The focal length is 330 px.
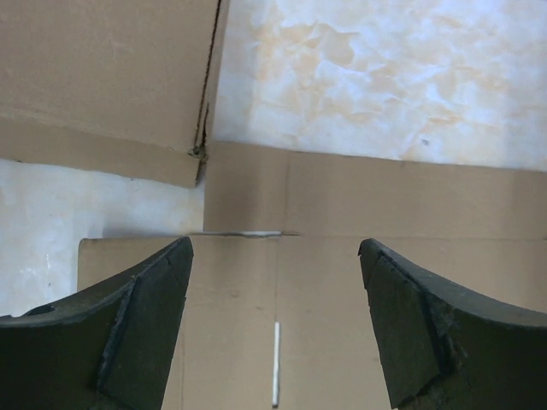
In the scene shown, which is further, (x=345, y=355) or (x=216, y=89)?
(x=345, y=355)

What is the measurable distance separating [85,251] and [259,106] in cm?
14.5

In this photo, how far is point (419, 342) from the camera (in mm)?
88

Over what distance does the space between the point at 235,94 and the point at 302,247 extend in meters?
0.12

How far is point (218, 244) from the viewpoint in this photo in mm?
223

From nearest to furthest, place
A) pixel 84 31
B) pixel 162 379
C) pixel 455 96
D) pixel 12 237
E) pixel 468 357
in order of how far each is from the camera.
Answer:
1. pixel 468 357
2. pixel 162 379
3. pixel 84 31
4. pixel 12 237
5. pixel 455 96

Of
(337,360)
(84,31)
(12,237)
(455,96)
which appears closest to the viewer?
(84,31)

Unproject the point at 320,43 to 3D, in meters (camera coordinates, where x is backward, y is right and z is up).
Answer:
(-0.243, 0.031, 0.119)

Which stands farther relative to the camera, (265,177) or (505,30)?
(505,30)

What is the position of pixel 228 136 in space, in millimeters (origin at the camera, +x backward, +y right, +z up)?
(-225, -33, 47)

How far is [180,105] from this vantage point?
15.8 cm

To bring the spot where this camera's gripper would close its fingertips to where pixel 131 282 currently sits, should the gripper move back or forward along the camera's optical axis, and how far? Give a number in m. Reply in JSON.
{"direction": "back", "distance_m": 0.055}

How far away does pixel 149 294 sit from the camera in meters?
0.10

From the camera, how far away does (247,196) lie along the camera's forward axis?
22.8cm

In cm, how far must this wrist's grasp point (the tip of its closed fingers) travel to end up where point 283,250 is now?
8.6

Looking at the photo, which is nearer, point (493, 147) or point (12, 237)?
point (12, 237)

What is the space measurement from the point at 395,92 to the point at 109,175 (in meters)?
0.21

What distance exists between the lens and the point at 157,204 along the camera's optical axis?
0.21 metres

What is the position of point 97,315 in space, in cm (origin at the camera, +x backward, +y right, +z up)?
(-7.2, -3.9, -2.4)

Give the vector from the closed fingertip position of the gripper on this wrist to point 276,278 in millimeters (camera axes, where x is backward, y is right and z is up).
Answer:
(-84, -2, -32)

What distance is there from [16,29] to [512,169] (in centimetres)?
35.1

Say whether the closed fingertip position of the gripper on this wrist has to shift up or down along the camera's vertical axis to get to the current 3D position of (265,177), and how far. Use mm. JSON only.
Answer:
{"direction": "up", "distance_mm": 39}

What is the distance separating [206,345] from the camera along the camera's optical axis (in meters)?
0.22

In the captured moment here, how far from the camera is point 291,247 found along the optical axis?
236 millimetres

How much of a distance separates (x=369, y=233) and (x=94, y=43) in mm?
206

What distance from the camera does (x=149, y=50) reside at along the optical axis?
155mm

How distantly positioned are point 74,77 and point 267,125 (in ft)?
0.39
